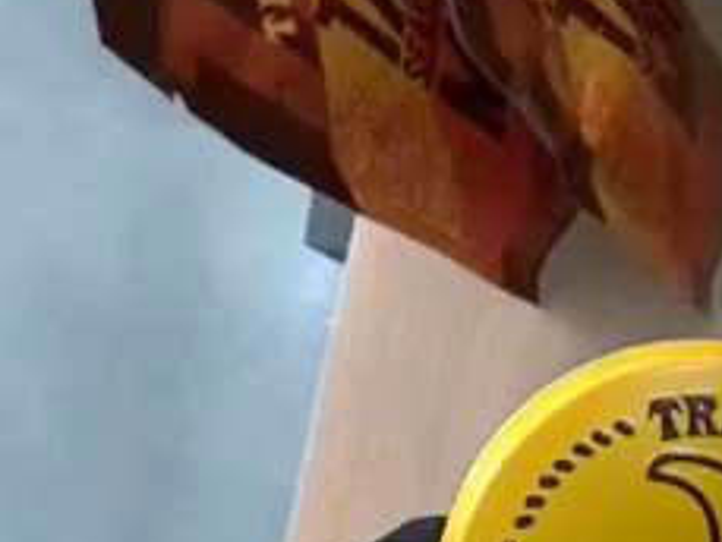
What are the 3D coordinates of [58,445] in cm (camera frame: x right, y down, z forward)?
(-40.1, 24.4, 151.0)

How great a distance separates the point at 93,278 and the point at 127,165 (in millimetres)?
169

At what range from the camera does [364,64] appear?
15.9 centimetres

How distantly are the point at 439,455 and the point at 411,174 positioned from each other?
0.074 m

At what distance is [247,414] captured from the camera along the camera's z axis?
138.2 centimetres

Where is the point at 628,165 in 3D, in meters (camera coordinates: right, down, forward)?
(0.039, -0.016, 0.148)

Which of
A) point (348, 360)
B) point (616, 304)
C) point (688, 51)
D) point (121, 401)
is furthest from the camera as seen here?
point (121, 401)

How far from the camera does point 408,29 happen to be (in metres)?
0.168

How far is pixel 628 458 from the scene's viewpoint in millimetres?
82

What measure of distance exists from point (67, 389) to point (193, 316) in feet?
0.707

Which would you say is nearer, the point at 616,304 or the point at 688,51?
the point at 688,51

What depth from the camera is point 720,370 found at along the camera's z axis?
0.082 metres

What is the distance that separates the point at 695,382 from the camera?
0.082 metres

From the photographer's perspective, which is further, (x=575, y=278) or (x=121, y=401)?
(x=121, y=401)

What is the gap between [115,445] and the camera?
146.8 cm

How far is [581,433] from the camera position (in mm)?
84

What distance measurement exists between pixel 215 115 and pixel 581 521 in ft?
0.248

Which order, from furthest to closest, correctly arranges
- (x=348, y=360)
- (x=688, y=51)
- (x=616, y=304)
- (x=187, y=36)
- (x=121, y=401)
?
(x=121, y=401) > (x=348, y=360) > (x=616, y=304) > (x=688, y=51) > (x=187, y=36)

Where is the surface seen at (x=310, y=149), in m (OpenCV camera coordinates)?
(-0.006, -0.017, 0.153)

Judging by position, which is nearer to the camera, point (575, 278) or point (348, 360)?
point (575, 278)

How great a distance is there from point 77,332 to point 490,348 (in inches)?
54.86

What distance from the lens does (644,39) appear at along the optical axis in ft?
0.499

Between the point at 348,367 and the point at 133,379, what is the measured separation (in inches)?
50.64
